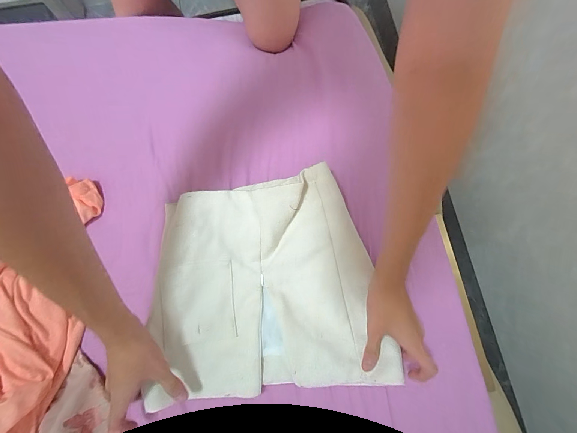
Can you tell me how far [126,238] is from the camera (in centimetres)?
42.5

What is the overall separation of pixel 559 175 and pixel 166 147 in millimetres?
749

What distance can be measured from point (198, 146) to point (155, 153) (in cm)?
7.4

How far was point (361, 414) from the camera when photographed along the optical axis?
382 millimetres

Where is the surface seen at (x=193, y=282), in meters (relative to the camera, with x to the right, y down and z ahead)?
(-0.138, 0.095, 0.385)

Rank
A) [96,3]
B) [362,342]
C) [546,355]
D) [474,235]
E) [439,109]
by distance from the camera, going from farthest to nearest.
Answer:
[96,3], [474,235], [546,355], [362,342], [439,109]

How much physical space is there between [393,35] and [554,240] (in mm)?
833

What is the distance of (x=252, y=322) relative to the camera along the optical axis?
0.389 metres

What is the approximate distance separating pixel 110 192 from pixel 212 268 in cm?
22.4

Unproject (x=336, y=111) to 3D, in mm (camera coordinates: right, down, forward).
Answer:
(86, -188, 477)

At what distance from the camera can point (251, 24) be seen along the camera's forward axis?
0.519 metres

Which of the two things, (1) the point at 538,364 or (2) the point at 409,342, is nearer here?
(2) the point at 409,342

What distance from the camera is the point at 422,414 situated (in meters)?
0.368

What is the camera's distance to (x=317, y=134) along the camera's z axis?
1.529 ft

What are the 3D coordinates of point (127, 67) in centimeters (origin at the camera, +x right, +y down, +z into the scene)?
(-31.2, -28.8, 51.5)

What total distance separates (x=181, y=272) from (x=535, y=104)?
2.441ft

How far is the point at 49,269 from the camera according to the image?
0.226 meters

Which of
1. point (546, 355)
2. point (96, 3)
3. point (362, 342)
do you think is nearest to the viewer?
point (362, 342)

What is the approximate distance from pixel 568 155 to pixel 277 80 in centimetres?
57.0

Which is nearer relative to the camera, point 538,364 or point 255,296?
point 255,296

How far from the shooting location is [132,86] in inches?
19.37

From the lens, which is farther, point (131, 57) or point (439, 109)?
point (131, 57)

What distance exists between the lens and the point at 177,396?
0.337 meters
